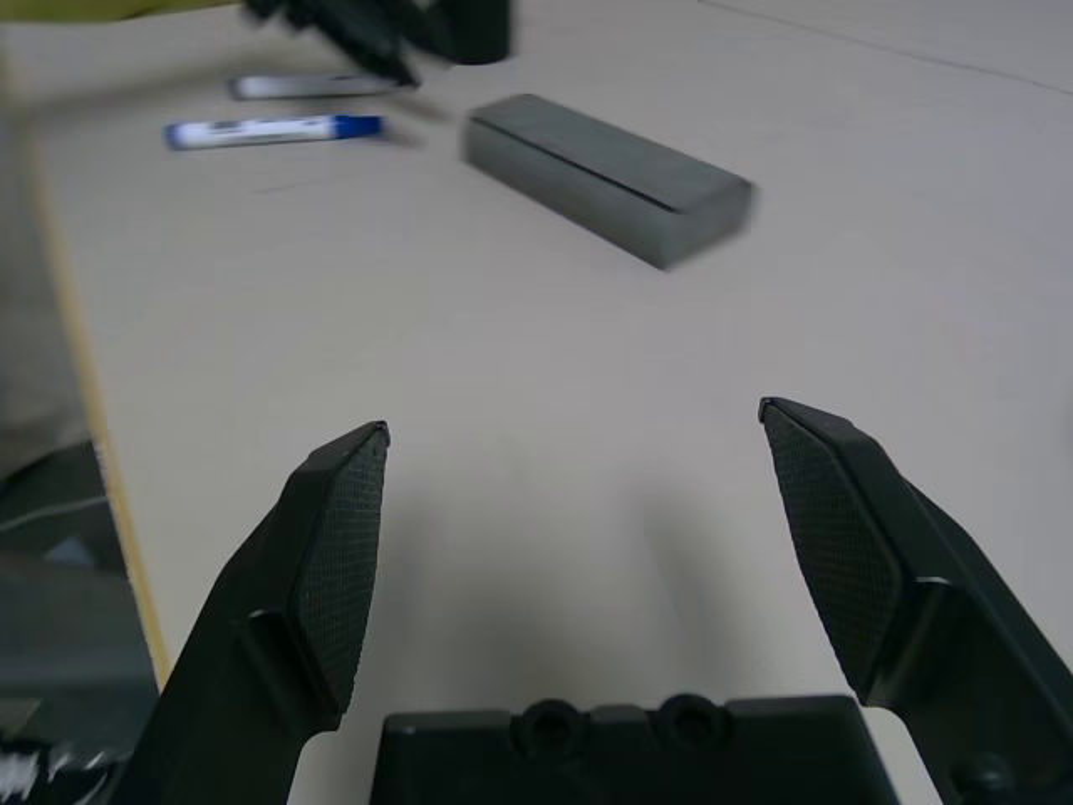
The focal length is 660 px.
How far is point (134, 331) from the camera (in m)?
0.260
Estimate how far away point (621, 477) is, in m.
0.205
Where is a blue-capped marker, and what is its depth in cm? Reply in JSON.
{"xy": [322, 126], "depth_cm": 38.7}
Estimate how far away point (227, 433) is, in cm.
21.8
